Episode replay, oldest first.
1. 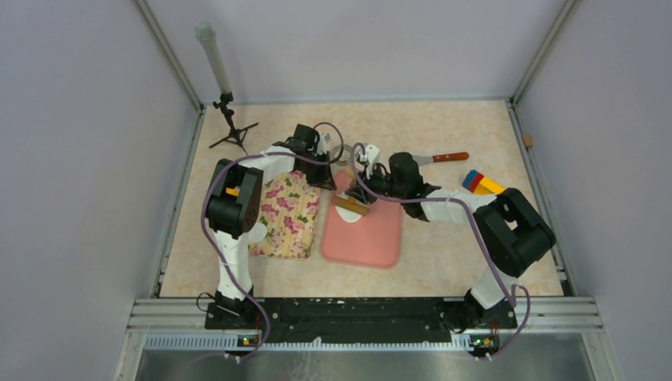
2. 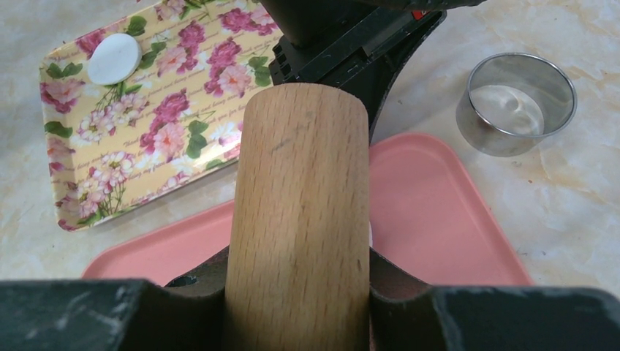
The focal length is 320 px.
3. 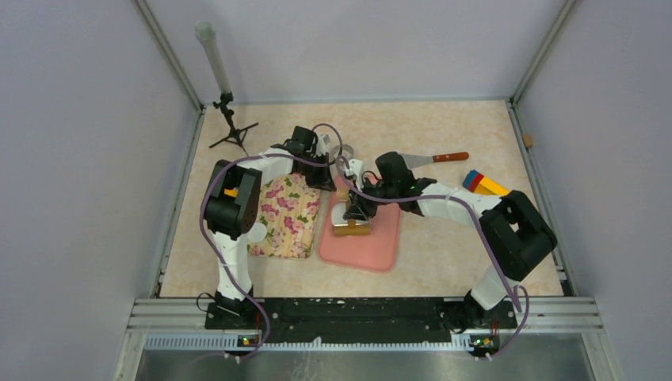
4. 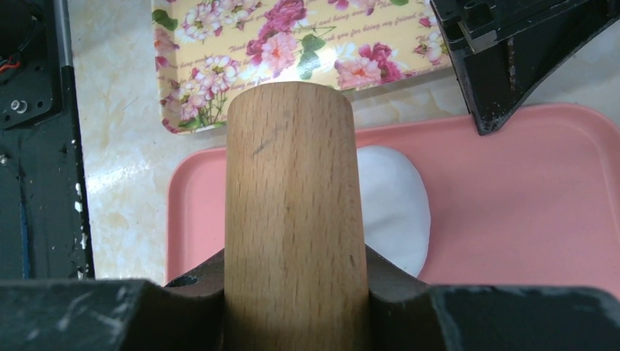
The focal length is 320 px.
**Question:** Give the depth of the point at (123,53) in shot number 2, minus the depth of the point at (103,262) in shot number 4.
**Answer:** 52 mm

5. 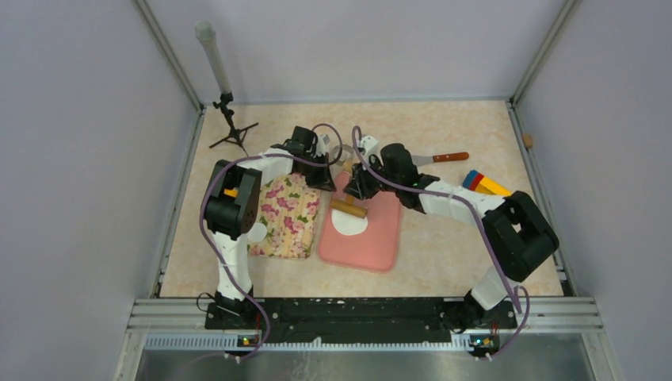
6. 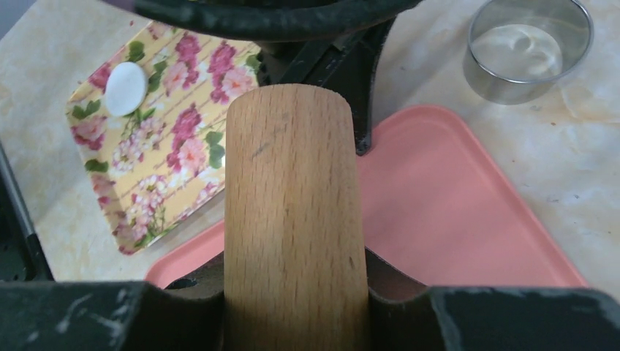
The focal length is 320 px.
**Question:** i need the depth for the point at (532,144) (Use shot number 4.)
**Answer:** 202 mm

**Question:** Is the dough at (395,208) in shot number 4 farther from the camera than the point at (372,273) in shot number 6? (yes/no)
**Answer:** yes

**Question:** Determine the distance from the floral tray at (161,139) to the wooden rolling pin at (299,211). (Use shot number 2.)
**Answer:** 255 mm

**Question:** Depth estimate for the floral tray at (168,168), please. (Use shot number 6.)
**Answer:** 309 mm

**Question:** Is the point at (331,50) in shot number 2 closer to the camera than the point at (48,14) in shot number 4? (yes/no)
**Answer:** yes

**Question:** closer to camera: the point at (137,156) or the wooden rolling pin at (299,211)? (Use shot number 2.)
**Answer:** the wooden rolling pin at (299,211)

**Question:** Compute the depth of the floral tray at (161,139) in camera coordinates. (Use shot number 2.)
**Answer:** 286 mm

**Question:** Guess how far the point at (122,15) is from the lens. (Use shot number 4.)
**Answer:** 309 mm

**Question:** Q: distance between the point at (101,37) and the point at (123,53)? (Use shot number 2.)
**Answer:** 39 mm

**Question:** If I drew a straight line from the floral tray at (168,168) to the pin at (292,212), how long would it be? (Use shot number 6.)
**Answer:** 276 mm

